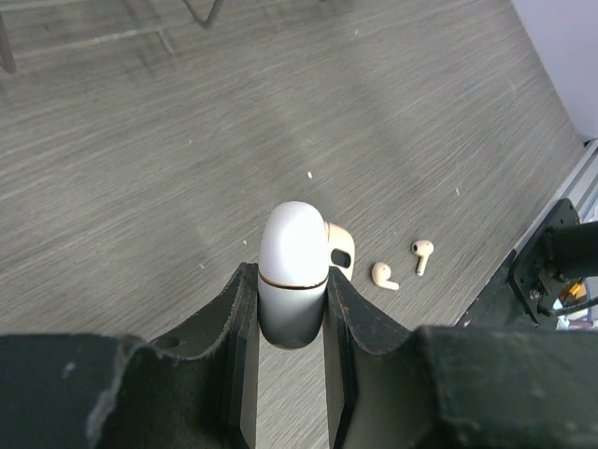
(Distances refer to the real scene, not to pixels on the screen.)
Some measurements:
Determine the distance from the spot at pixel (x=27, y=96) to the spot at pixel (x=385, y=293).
They're about 27.9 centimeters apart.
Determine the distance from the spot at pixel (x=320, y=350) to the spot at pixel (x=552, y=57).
They're about 63.1 centimeters apart.
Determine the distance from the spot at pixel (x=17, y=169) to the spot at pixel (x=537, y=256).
They're about 49.2 centimeters apart.
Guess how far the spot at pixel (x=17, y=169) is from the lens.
Looks like 19.5 centimeters.
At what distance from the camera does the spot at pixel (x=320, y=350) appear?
The camera is 26.5 centimeters from the spot at pixel (x=320, y=350).
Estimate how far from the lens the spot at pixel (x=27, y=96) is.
Maybe 20.5 centimeters.
